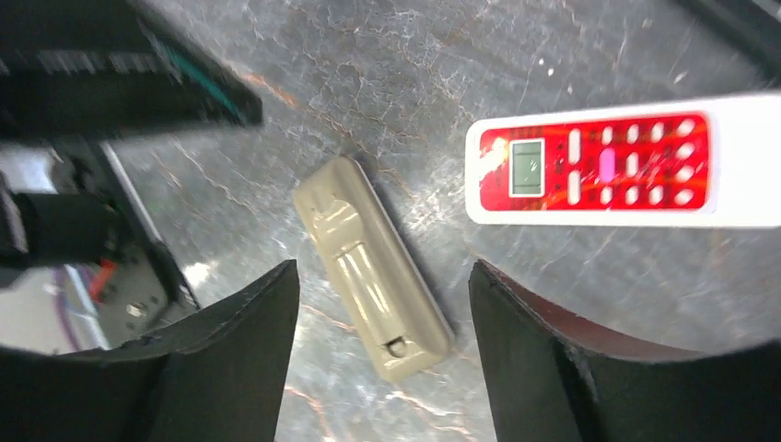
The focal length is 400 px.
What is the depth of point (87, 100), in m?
0.121
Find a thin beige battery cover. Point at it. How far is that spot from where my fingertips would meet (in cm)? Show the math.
Where the fingertips would meet: pixel (384, 267), depth ≈ 15.0 cm
Thin beige battery cover: pixel (405, 333), depth ≈ 21.6 cm
Ahead = object depth - fingertip depth = 21.6 - 15.0 = 6.6 cm
Right of the fingertips ≈ 1.1 cm
Down from the fingertips ≈ 4.4 cm
Straight-line distance = √(ahead² + right² + down²) = √(6.6² + 1.1² + 4.4²) = 8.0 cm
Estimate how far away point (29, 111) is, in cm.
11.5
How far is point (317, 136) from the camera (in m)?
0.264
